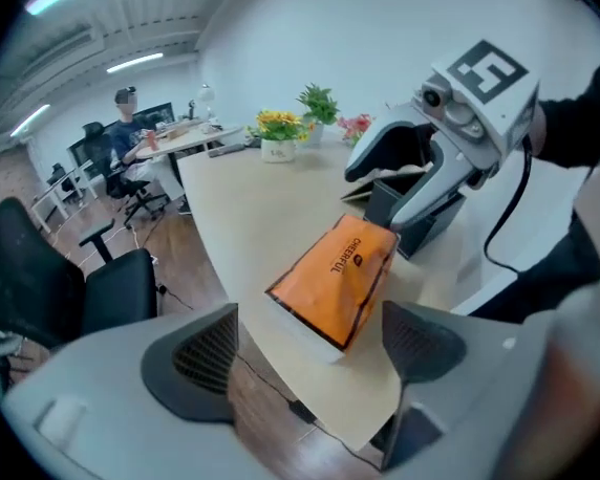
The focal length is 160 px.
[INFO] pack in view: Yes.
